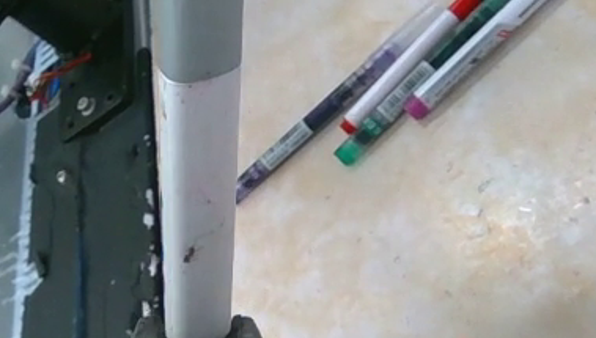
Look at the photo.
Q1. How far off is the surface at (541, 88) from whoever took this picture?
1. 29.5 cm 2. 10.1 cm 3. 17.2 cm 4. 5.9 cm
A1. 1

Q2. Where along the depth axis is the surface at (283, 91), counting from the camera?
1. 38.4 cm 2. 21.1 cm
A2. 1

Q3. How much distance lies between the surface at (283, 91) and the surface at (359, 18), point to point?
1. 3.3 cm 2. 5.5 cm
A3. 2

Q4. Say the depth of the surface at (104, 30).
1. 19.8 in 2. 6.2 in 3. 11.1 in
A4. 1

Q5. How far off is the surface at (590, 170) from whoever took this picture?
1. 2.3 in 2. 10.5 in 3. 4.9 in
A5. 2

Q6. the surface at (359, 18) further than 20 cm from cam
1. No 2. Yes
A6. 2

